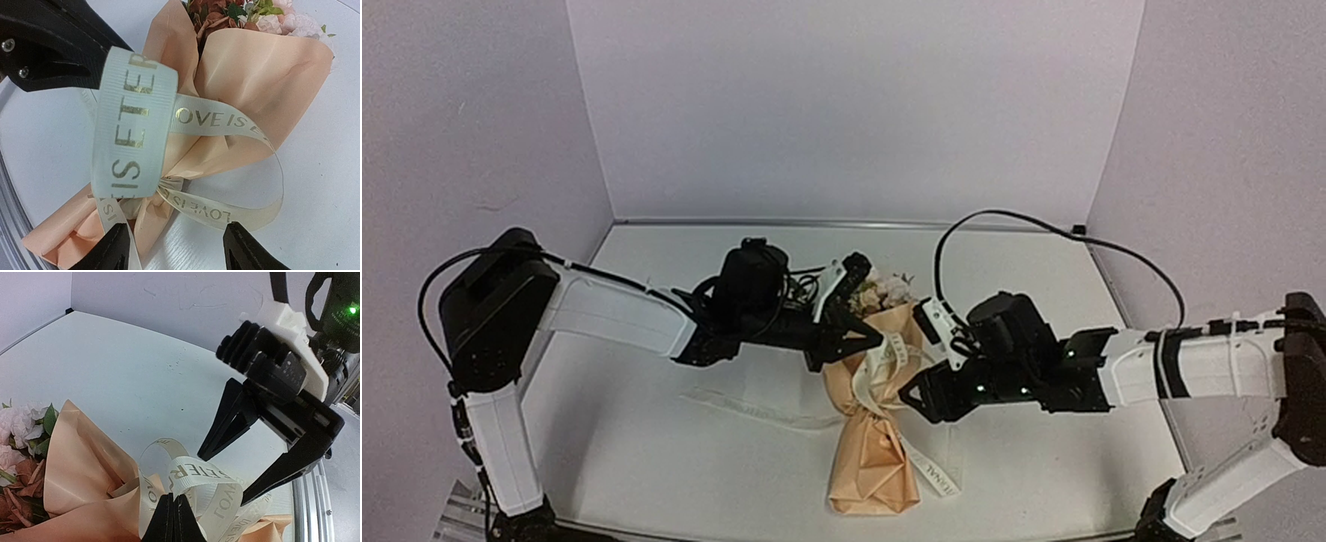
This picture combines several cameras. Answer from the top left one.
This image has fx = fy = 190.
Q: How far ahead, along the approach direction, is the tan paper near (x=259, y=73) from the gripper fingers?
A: 8.3 cm
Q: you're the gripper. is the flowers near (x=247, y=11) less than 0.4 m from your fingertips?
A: yes
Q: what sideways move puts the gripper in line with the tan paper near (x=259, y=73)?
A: 6.3 cm to the right
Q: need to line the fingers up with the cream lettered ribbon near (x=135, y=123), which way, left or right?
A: left
